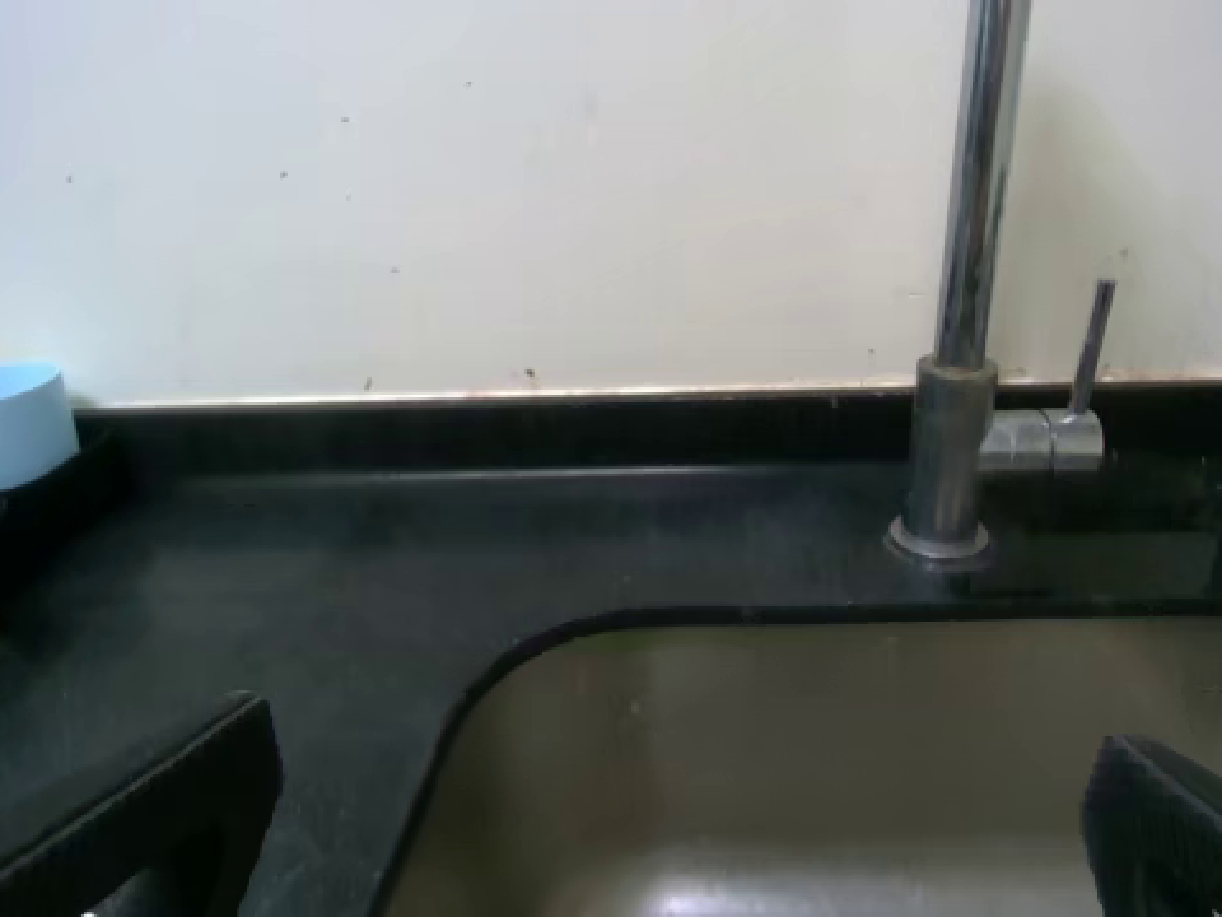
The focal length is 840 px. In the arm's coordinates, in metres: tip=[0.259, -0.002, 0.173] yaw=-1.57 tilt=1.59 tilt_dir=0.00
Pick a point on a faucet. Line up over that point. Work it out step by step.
Faucet: at (968, 281)
Spot straight below the gripper: below the image
Gap right in the image: about 0.119 m
Gap up in the image: about 0.294 m
Image right, in the arm's axes = (cos(yaw), sin(yaw)) = (cos(-1.57), sin(-1.57)) = (0.001, -1.000)
Image up, in the arm's axes = (-sin(yaw), cos(yaw)) = (1.000, 0.001)
Move = gap right * image right + gap up * image up = 0.119 * (0.001, -1.000) + 0.294 * (1.000, 0.001) = (0.294, -0.119) m
Goal = tip + move = (0.259, -0.002) + (0.294, -0.119) = (0.553, -0.121) m
Length of the move = sqrt(0.294^2 + (-0.119)^2) = 0.317 m
Lined up before moving (within 0.02 m)? 0.317 >= 0.02, so no
